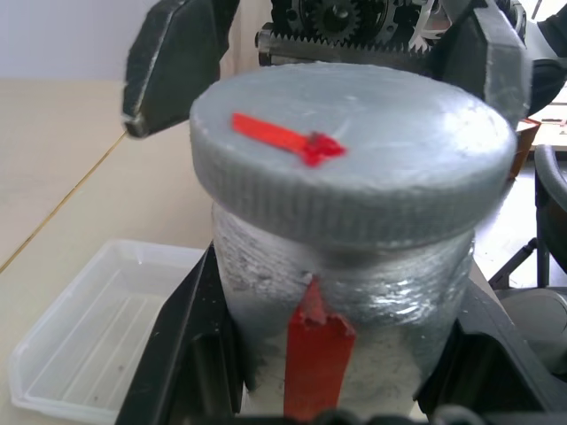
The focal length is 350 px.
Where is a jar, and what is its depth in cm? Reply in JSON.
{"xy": [376, 221], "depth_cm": 5.2}
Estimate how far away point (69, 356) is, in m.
0.210
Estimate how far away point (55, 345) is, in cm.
21.4
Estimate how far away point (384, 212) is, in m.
0.051
